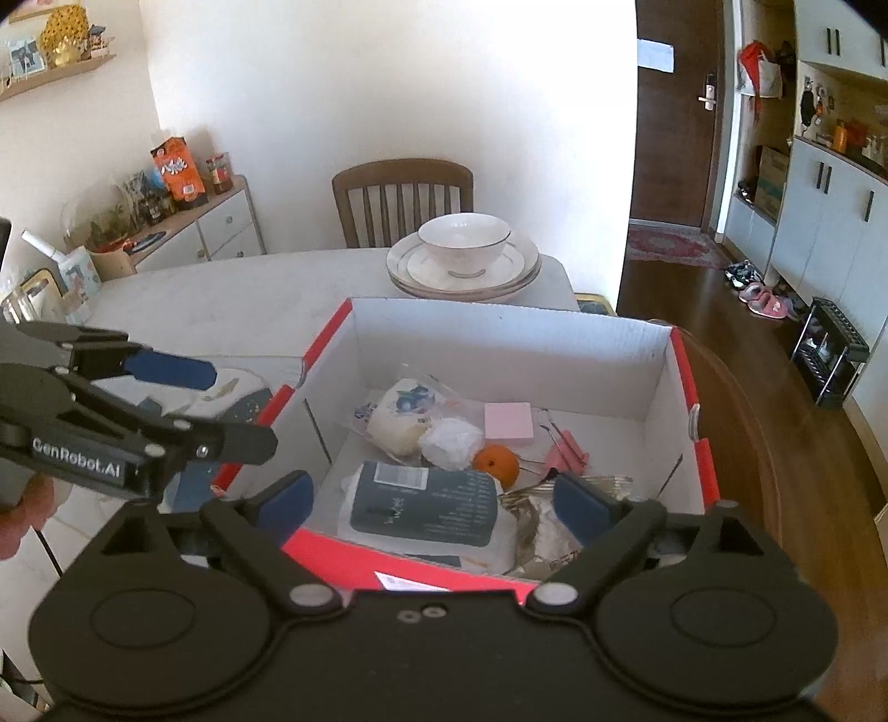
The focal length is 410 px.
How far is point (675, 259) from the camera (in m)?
2.18
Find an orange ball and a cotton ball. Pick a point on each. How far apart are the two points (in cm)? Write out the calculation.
Orange ball: at (498, 462), depth ≈ 30.1 cm
Cotton ball: at (451, 442), depth ≈ 30.6 cm
Offset in the image plane ≈ 3.8 cm
Depth offset = 30.6 - 30.1 = 0.5 cm
Straight-line distance = √(offset in the image plane² + depth offset²) = √(3.8² + 0.5²) = 3.8 cm
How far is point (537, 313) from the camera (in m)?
0.32
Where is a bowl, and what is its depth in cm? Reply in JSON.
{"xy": [476, 249], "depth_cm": 45.9}
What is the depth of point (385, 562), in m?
0.18
